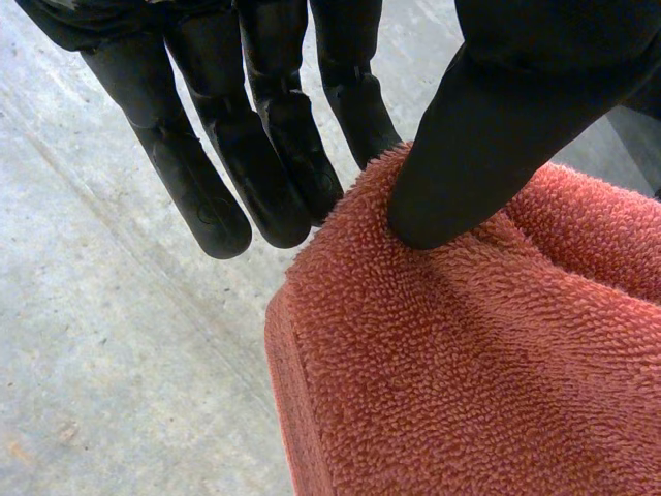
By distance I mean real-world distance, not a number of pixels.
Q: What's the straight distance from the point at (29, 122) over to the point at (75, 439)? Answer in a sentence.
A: The direct distance between the point at (29, 122) and the point at (75, 439) works out to 55.5 centimetres.
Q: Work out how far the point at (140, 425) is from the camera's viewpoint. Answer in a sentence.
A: The camera is separated from the point at (140, 425) by 64.8 centimetres.
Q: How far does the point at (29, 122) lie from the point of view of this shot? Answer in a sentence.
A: The camera's distance to the point at (29, 122) comes out to 72.6 centimetres.
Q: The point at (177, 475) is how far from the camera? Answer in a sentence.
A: The camera is separated from the point at (177, 475) by 64.3 centimetres.
